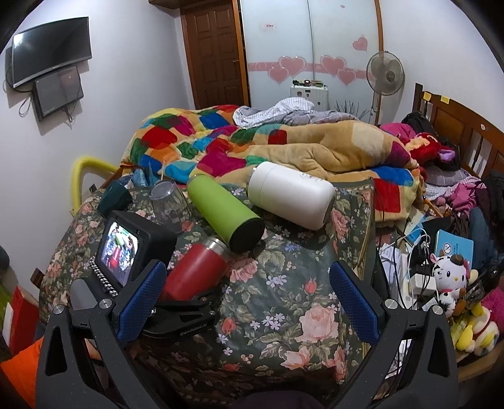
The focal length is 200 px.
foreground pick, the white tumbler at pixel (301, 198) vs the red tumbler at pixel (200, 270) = red tumbler
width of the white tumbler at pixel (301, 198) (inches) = 3.1
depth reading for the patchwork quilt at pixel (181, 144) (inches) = 32.4
